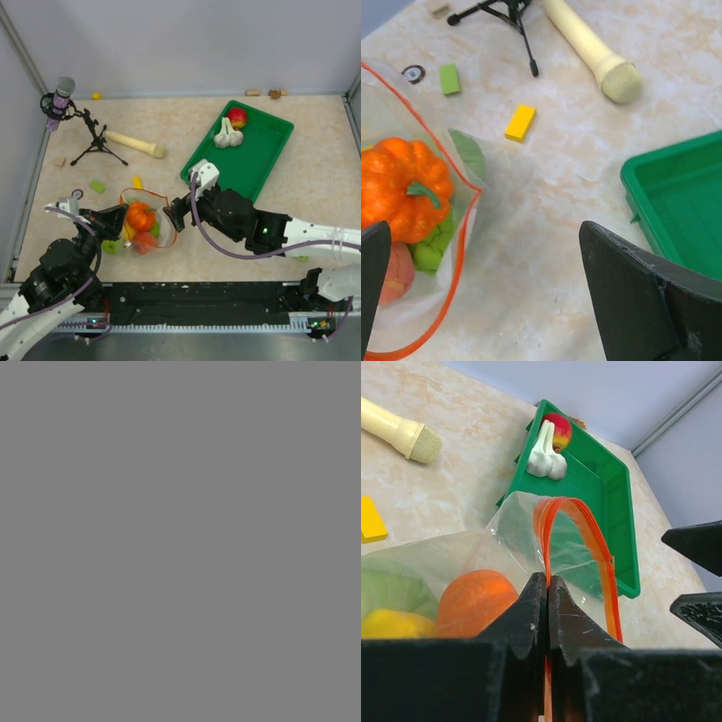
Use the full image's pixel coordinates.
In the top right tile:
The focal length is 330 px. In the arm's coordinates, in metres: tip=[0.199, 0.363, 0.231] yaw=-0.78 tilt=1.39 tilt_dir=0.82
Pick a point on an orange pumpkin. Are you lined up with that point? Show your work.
Orange pumpkin: at (398, 186)
Where the gripper would land if lowered straight down: (518, 305)
Error right in the picture ~ -0.073 m
Error up in the picture ~ 0.058 m
Picture right, in the arm's axes = (cos(yaw), sin(yaw)) = (cos(-0.78), sin(-0.78)) = (0.711, -0.703)
Picture up, in the arm's axes = (-sin(yaw), cos(yaw)) = (0.703, 0.711)
Move = error right * picture right + error up * picture up = -0.073 * (0.711, -0.703) + 0.058 * (0.703, 0.711) = (-0.011, 0.093) m
Target = tip + move = (0.199, 0.363) + (-0.011, 0.093) = (0.188, 0.456) m
Length of the move = sqrt((-0.011)**2 + 0.093**2) = 0.094 m
Lined up (within 0.02 m)? 0.094 >= 0.02, so no
